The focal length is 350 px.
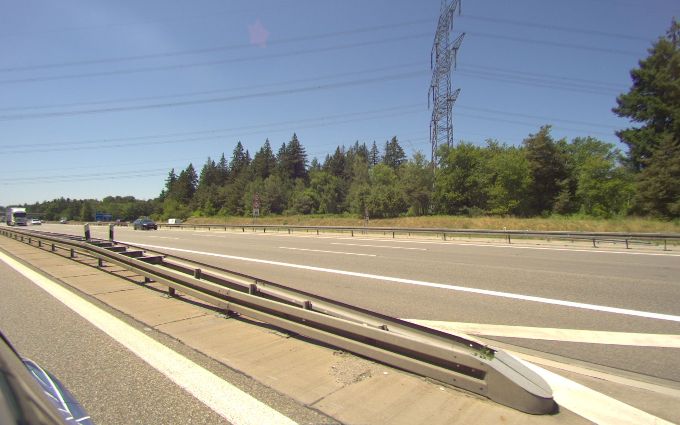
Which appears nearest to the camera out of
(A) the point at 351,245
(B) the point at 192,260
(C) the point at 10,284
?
(C) the point at 10,284

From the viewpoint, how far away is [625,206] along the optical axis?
169 feet

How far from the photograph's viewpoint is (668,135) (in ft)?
155

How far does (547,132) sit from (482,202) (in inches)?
605

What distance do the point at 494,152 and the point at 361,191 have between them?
25.4 metres

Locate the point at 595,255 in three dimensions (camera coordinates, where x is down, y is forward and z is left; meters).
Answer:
(1.61, 13.42, -9.92)

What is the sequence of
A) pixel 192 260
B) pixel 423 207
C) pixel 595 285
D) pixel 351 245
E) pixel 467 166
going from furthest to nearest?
pixel 423 207 → pixel 467 166 → pixel 351 245 → pixel 192 260 → pixel 595 285

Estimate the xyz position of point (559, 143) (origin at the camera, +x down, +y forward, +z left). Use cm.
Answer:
(-1285, 6882, -4368)

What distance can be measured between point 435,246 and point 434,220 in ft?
138

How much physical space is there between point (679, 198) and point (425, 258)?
51294 mm

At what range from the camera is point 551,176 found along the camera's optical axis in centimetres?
6046

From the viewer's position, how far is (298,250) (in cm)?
1611

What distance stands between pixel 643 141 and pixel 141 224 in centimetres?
6937

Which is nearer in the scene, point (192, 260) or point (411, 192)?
point (192, 260)

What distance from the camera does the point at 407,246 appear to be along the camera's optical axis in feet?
59.0

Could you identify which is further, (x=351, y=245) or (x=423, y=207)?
(x=423, y=207)

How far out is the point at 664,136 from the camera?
47.4m

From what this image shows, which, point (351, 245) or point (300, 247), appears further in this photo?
point (351, 245)

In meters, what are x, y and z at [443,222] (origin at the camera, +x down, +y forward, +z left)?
(1.79, 56.45, -17.35)

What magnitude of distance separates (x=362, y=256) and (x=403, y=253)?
6.46ft

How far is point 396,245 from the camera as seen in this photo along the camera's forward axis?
18712 millimetres

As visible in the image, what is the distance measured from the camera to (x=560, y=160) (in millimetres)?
59927

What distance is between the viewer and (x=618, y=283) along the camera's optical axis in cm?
760
